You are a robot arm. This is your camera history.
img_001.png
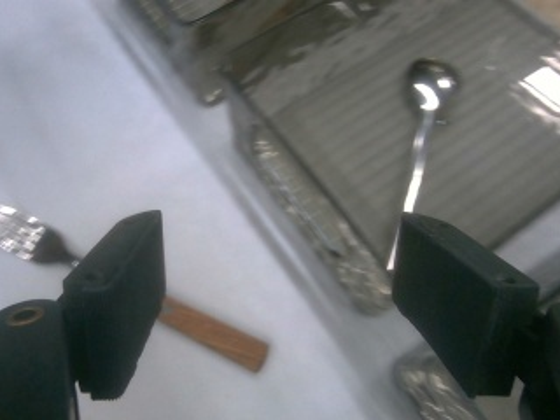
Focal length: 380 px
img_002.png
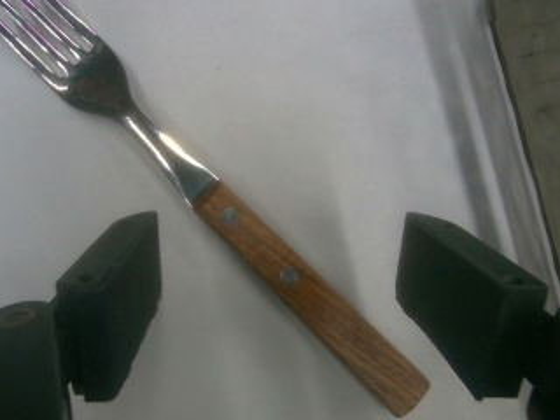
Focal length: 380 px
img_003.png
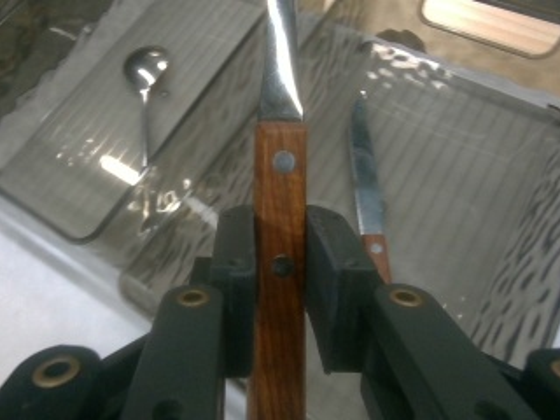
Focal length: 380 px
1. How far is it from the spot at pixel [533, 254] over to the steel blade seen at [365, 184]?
approximately 10cm
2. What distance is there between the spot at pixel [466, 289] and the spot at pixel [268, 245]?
approximately 18cm
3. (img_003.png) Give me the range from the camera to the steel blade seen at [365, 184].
approximately 25cm
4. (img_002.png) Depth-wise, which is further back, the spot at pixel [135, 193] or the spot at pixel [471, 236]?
the spot at pixel [135, 193]
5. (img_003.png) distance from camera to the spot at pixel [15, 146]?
approximately 27cm
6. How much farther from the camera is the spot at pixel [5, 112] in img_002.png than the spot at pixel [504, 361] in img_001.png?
5cm
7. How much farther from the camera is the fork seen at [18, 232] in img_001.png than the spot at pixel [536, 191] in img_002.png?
9cm
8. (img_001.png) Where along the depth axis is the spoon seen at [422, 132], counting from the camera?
approximately 27cm
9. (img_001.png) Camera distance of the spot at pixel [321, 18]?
approximately 27cm
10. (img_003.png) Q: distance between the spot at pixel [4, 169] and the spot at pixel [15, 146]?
approximately 2cm
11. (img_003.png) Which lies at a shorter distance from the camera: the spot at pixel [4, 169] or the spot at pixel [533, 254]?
the spot at pixel [533, 254]
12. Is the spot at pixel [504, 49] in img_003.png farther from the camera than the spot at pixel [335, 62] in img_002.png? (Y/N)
Y
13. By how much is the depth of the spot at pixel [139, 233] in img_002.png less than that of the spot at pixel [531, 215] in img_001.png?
17cm
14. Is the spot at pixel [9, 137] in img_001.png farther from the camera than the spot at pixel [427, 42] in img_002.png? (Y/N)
Y
